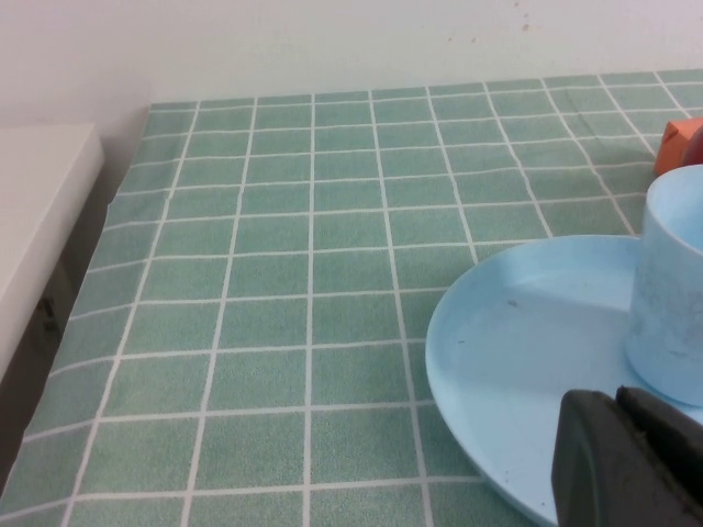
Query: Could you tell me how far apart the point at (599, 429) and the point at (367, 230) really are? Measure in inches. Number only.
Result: 14.4
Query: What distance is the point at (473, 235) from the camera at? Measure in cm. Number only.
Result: 44.9
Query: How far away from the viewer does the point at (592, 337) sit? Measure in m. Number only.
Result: 0.368
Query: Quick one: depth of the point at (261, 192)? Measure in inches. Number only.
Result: 19.6
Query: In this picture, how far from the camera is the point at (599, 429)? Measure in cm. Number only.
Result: 9.7
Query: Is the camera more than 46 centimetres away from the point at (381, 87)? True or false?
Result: true
